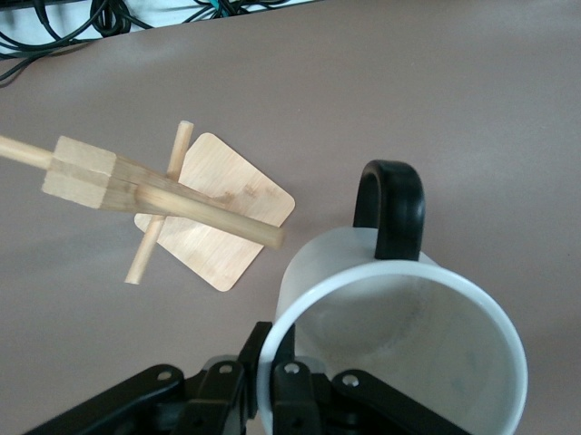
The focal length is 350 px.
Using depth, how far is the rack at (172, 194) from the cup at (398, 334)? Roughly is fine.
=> I get 14 cm.
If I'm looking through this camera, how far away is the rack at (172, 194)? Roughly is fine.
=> The depth is 18 cm.
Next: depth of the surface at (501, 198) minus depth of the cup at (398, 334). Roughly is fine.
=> My estimate is 31 cm.
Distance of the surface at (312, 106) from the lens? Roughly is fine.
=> Its depth is about 49 cm.
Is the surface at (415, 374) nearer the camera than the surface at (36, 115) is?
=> yep
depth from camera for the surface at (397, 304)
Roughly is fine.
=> Estimated at 19 cm.
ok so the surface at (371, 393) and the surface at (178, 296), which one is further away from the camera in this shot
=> The surface at (178, 296), I'd say.
